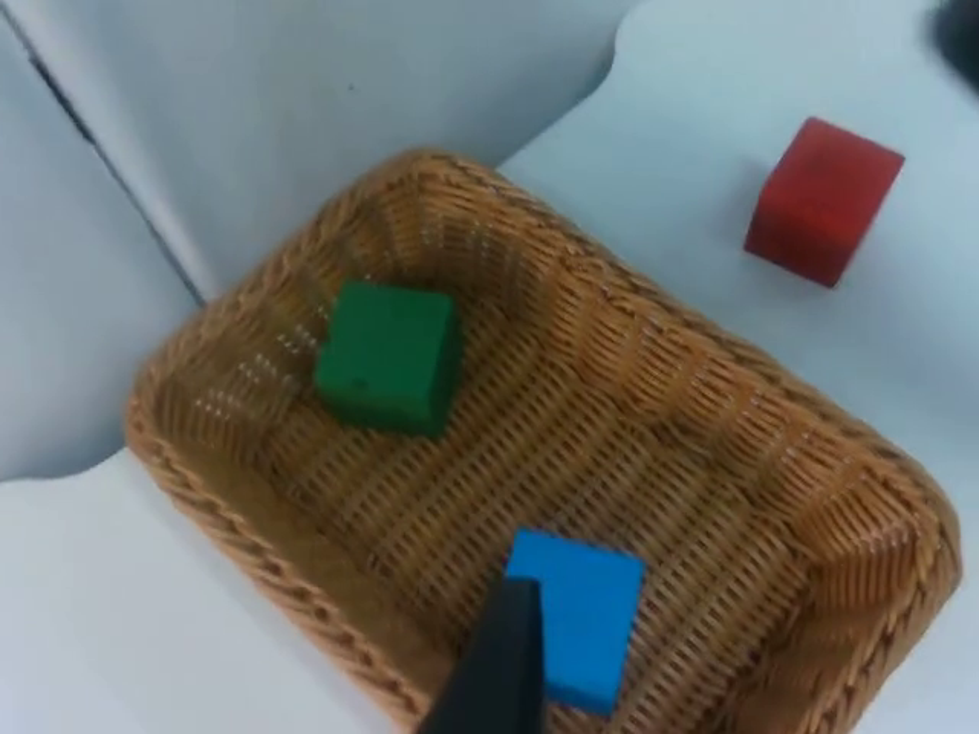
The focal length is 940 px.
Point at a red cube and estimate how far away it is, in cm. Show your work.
Location: (820, 199)
Edge pixels: (771, 176), (869, 225)
Size in pixels = √((869 − 771)² + (225 − 176)²) = 110 px
Physical size ≈ 4.8 cm
Distance = focal length × physical size / size in pixels = 940 × 4.8 / 110 = 41.0 cm
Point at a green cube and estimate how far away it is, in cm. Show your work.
Location: (389, 363)
Edge pixels: (379, 429), (399, 288)
Size in pixels = √((399 − 379)² + (429 − 288)²) = 142 px
Physical size ≈ 6.4 cm
Distance = focal length × physical size / size in pixels = 940 × 6.4 / 142 = 42.4 cm
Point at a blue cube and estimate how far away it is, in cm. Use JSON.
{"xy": [589, 584], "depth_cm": 34.2}
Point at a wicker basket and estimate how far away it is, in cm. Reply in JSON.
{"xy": [617, 424], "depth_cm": 42.5}
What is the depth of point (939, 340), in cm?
44.6
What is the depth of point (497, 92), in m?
0.51
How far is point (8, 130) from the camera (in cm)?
33.1
